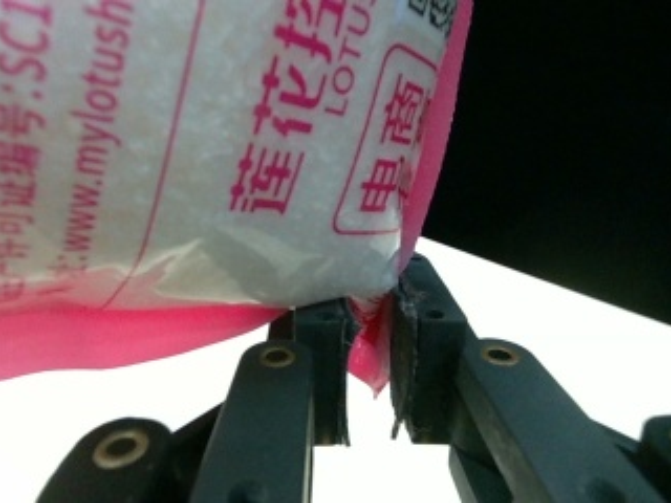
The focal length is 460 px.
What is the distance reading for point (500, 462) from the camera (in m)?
0.06

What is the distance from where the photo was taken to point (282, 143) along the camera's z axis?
0.06 metres

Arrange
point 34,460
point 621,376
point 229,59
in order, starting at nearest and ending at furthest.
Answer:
point 229,59 → point 34,460 → point 621,376

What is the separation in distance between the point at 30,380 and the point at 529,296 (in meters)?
0.28

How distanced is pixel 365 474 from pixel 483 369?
0.12 metres

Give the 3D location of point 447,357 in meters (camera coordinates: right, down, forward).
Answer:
(0.019, 0.018, 0.077)

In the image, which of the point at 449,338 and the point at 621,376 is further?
the point at 621,376

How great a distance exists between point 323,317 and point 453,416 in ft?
0.09

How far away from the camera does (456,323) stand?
0.248 ft

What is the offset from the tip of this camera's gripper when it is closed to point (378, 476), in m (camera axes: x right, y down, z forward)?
(0.009, 0.077, 0.056)

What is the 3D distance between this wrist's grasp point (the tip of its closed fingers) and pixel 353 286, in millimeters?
32

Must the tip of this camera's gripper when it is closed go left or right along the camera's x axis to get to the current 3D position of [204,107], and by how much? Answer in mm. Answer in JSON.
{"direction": "left", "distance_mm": 22}

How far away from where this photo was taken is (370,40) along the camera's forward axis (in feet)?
0.20

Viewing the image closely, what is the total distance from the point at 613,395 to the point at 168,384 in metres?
0.21

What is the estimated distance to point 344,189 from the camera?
0.07 m

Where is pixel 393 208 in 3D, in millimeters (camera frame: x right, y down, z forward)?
(10, -7, 78)

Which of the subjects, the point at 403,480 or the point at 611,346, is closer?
the point at 403,480

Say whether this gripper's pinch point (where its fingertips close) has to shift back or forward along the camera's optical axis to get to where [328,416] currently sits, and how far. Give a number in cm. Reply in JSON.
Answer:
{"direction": "back", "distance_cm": 3.4}

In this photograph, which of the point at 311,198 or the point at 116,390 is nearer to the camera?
the point at 311,198

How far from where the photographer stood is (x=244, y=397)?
2.43 inches

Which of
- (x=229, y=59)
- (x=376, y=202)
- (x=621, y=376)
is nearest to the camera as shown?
(x=229, y=59)

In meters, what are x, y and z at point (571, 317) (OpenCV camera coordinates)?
(0.144, 0.040, 0.280)

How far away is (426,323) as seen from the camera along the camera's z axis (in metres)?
0.07

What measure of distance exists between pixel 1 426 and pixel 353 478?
0.448 feet

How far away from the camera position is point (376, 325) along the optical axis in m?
0.09

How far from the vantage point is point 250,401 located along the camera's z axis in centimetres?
6.1
